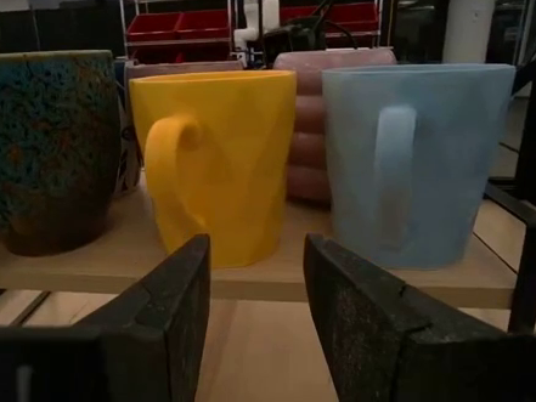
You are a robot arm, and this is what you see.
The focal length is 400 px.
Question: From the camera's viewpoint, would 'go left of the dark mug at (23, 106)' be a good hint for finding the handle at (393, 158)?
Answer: no

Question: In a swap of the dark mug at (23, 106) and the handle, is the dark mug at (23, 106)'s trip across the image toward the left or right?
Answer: right

